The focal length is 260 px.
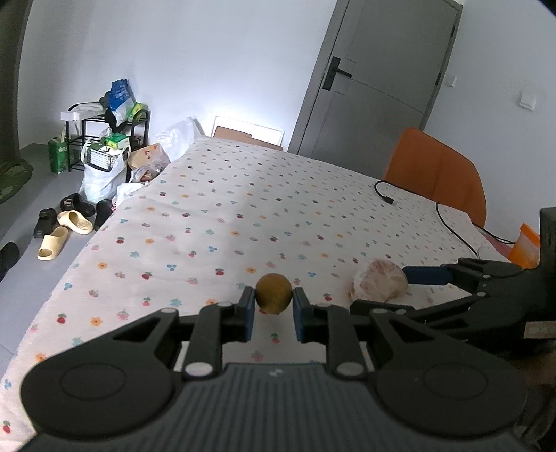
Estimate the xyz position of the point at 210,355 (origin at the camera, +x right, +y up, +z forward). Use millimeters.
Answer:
(-19, -35, 66)

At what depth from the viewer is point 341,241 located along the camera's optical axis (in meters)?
0.29

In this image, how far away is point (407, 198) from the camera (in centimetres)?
51.4

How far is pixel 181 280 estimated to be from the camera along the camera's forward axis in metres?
0.18

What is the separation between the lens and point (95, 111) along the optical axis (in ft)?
4.19

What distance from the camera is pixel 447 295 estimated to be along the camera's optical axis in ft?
0.83

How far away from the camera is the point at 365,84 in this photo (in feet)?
4.65

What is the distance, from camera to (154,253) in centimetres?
19.1

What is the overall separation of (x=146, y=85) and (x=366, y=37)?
149.6cm

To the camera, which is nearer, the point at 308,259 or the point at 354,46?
the point at 308,259

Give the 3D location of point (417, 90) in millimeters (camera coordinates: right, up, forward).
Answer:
(975, 983, 1409)

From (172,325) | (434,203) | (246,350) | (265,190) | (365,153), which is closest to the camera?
(172,325)

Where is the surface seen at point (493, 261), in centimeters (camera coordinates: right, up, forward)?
(21.3, -2.9, 18.7)

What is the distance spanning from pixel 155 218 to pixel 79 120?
173.0 cm

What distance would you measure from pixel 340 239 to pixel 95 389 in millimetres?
274

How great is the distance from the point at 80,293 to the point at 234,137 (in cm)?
158.5

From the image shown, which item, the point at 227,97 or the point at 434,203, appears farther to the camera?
the point at 227,97

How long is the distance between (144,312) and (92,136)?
1.99 m

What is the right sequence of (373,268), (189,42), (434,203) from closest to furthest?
(373,268) < (434,203) < (189,42)

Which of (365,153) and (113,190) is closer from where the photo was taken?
(113,190)

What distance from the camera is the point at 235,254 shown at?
0.22 metres

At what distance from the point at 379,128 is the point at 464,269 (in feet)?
5.45

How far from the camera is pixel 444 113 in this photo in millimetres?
1331
